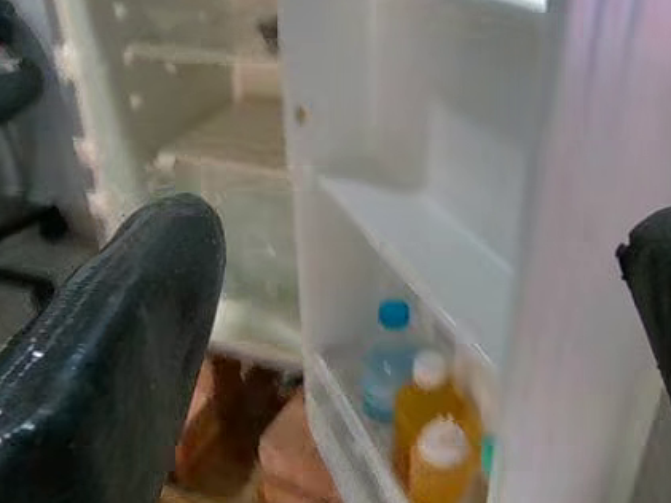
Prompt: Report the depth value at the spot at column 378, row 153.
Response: Around 22.4 inches.

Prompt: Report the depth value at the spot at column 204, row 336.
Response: Around 3.8 inches.

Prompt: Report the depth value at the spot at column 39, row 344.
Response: Around 2.6 inches.

